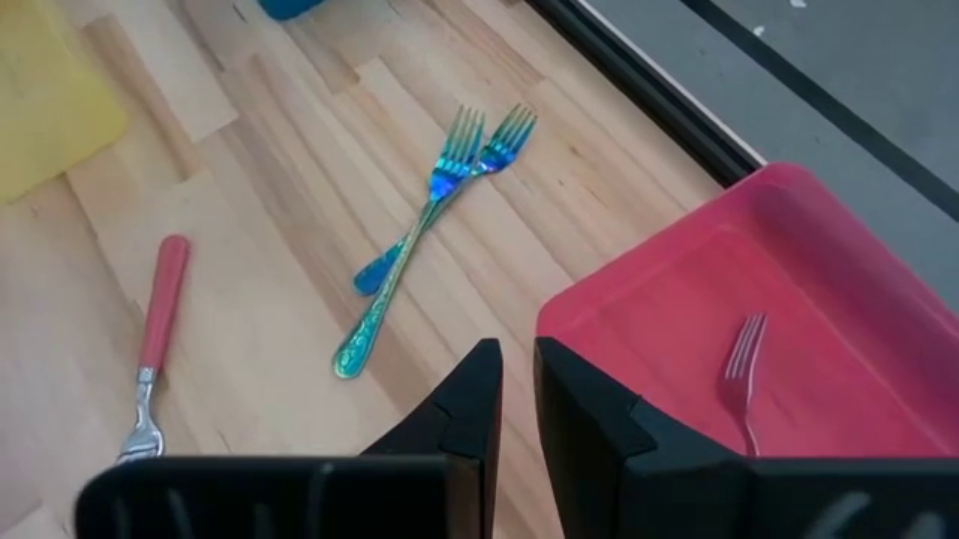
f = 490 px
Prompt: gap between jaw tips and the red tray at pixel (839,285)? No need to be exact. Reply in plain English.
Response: The gap is 28 cm.

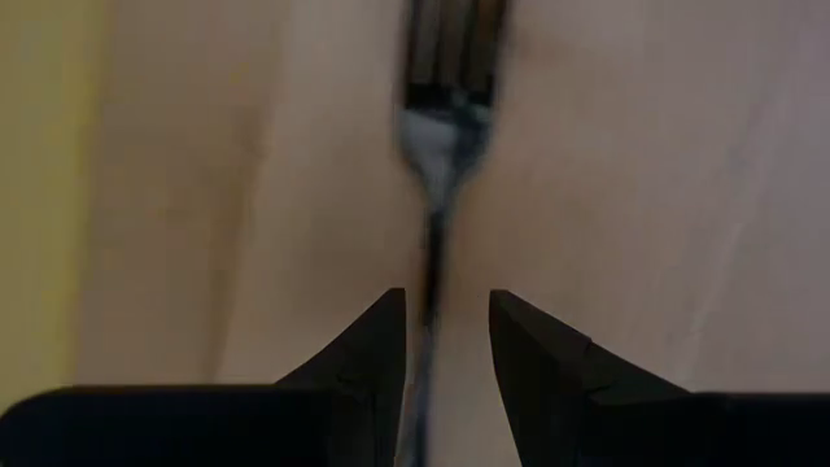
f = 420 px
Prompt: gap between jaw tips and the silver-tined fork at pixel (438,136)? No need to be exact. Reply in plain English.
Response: The gap is 5 cm.

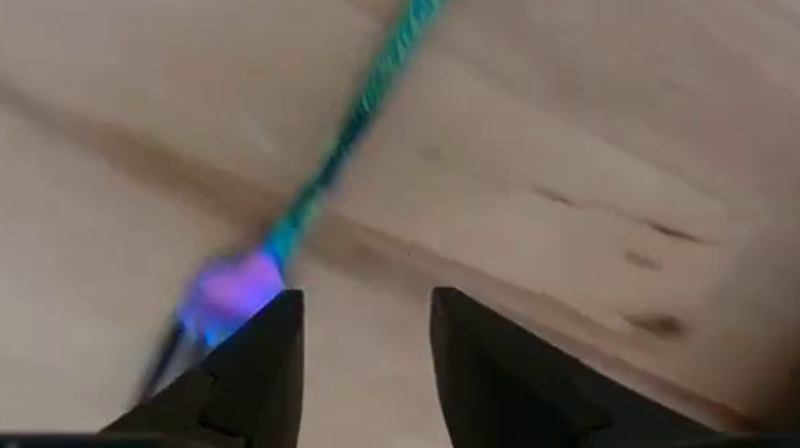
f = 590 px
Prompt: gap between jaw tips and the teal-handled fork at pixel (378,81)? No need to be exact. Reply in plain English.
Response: The gap is 5 cm.

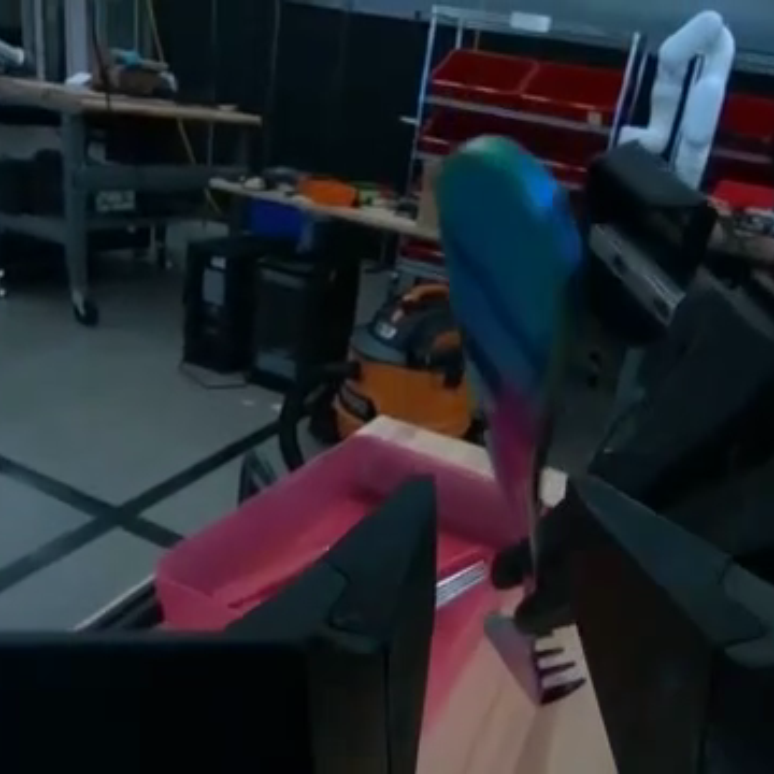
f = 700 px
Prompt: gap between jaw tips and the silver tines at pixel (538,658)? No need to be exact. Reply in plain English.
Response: The gap is 7 cm.

